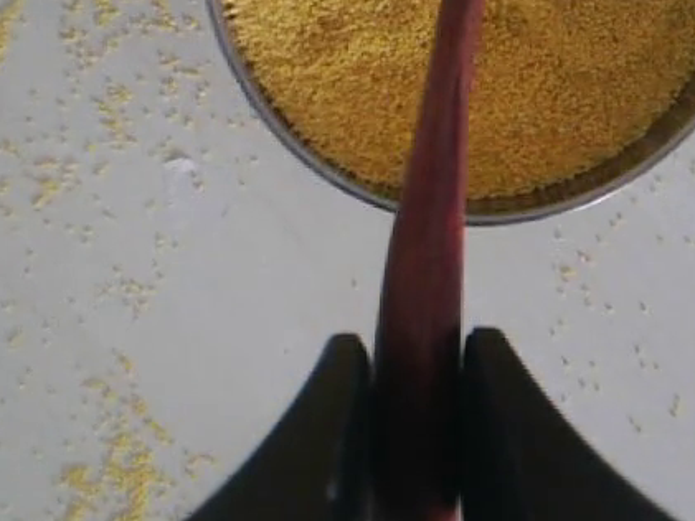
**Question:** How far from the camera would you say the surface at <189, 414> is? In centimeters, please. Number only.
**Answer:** 28.5

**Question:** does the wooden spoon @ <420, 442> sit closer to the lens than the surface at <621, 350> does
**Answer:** Yes.

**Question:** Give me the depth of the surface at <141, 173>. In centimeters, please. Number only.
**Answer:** 27.7

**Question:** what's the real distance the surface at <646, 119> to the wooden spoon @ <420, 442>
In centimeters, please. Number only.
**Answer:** 13.4

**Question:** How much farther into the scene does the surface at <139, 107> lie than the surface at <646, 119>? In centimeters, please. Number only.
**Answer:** 6.8

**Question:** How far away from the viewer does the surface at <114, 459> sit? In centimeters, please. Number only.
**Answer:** 29.1

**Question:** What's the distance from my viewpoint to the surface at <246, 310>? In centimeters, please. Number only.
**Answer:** 27.8

